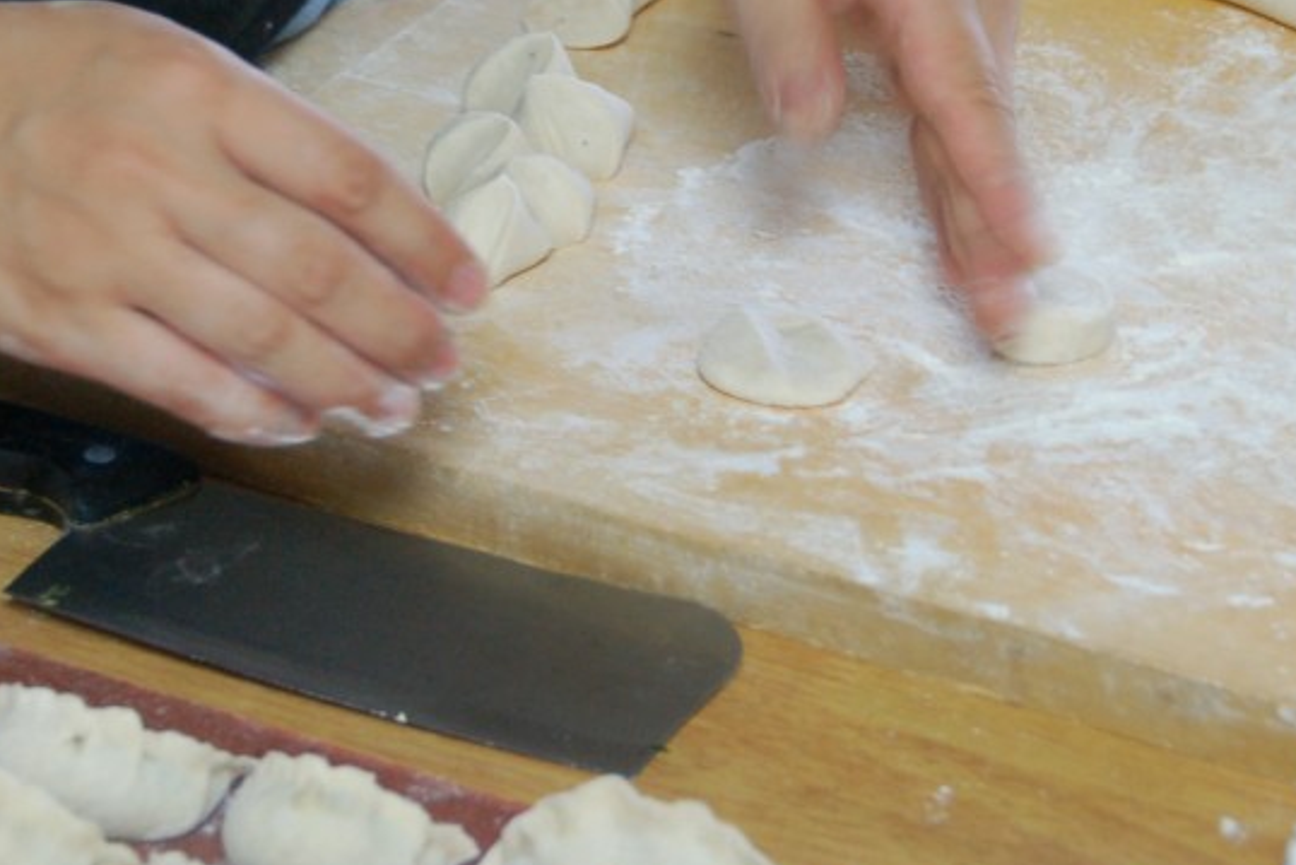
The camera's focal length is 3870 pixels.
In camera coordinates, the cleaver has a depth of 94.5cm.
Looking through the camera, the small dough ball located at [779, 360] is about 100.4cm away.
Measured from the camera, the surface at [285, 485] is 100.1cm away.
